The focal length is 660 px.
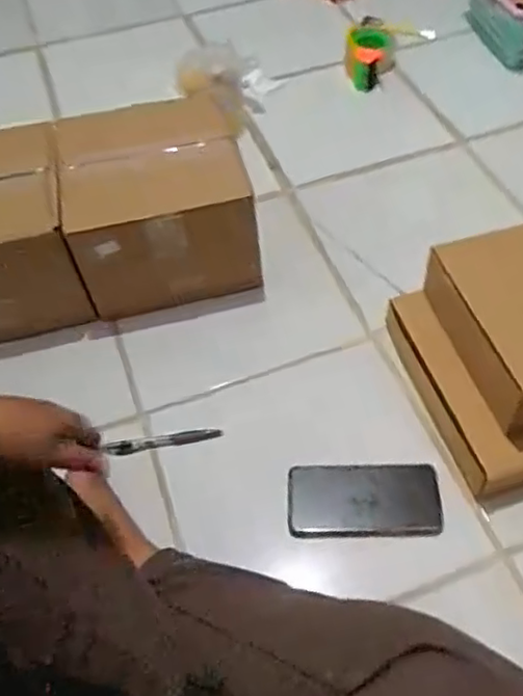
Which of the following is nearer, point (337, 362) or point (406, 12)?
point (337, 362)

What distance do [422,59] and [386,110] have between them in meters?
0.196

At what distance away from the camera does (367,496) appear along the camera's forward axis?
2.353 ft

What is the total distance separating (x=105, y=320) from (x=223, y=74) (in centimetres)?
57.6

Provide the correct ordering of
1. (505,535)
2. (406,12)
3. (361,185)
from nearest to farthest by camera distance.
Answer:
(505,535), (361,185), (406,12)

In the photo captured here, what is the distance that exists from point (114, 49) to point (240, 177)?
0.779 meters

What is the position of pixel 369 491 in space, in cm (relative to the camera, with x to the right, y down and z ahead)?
(11.8, 15.6, 72.1)

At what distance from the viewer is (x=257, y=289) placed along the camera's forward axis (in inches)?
36.40

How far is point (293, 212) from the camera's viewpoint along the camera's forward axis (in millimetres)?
977

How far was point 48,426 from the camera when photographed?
0.529m

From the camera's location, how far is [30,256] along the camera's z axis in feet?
2.642

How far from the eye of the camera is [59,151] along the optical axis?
863 millimetres

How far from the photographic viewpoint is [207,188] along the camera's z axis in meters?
0.822

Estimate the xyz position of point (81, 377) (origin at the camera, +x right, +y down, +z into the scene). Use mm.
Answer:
(-229, 37, 859)

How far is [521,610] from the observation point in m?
0.646

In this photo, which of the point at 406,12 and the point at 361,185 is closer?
the point at 361,185

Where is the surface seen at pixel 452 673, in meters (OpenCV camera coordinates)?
(0.130, 0.220, 0.449)

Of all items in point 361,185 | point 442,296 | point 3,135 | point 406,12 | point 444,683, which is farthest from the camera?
point 406,12

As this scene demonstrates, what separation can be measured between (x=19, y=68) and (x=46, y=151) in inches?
27.84

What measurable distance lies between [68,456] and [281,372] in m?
0.359

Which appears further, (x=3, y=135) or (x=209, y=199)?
(x=3, y=135)

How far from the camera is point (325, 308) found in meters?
0.884

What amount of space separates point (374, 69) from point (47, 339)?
739 mm
